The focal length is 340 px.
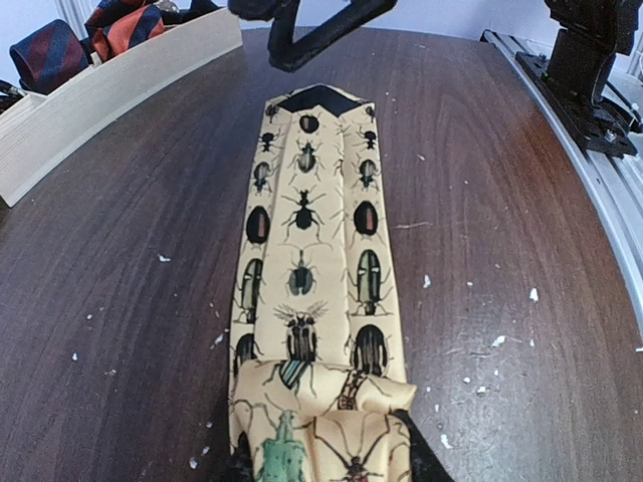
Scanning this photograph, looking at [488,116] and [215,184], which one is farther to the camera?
[488,116]

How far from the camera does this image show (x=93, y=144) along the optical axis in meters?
0.232

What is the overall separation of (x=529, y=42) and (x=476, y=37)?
0.284 ft

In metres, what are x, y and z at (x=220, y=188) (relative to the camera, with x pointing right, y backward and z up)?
(-0.063, -0.186, 0.036)

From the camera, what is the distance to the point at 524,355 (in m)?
0.120

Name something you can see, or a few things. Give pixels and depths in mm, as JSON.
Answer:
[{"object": "metal frame rail", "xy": [604, 193], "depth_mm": 180}]

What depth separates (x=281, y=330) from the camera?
123 millimetres

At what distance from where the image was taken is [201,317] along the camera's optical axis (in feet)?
0.447

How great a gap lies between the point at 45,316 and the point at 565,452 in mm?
250

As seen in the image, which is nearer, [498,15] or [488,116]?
[488,116]

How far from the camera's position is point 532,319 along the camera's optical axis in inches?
5.12

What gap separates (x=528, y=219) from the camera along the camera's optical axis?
16.7 centimetres

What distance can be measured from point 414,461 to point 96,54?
0.418 meters

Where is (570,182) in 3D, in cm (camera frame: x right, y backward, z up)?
(16.3, -18.7, 4.7)

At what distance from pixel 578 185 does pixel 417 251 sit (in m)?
0.139

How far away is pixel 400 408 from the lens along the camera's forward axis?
9.1 cm

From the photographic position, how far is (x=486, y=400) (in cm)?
11.1
